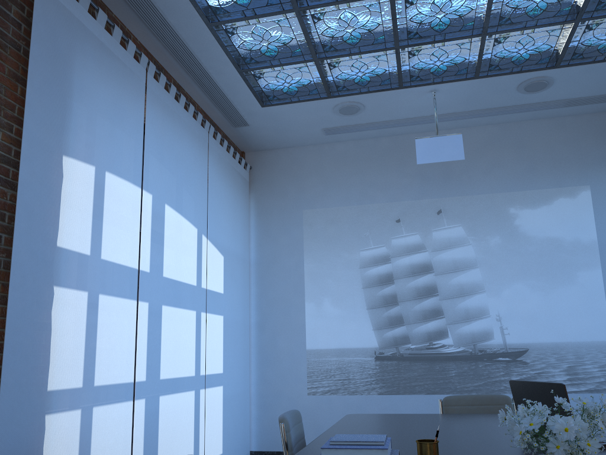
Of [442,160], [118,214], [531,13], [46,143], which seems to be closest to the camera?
[46,143]

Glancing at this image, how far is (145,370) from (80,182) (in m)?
1.58

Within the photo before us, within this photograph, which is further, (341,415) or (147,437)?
(341,415)

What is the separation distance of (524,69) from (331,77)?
1.95 m

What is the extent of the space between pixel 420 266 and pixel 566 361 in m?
1.91

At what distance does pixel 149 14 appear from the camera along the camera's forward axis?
428 cm

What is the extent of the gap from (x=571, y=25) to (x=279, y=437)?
534 centimetres

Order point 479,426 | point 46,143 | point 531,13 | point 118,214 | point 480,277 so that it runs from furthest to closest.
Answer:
point 480,277 → point 531,13 → point 118,214 → point 46,143 → point 479,426

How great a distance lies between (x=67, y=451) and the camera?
3224mm

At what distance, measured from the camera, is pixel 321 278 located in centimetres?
668

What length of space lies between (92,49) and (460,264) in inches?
179

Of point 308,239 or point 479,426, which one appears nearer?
point 479,426

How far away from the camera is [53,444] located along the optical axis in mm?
3108

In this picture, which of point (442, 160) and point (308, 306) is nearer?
point (442, 160)

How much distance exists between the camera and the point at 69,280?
3.35m

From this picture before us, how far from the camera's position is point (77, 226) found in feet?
11.4

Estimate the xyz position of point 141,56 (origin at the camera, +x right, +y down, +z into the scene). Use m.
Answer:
(-1.38, -1.63, 4.46)

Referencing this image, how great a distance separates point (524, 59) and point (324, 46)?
6.55 ft

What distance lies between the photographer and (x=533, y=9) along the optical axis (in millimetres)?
4373

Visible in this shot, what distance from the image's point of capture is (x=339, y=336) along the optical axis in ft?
21.3

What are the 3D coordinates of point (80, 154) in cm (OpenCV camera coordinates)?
(-151, -64, 354)

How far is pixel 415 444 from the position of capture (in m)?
2.50

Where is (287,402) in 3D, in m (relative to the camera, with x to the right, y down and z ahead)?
(-0.19, 1.90, 6.48)
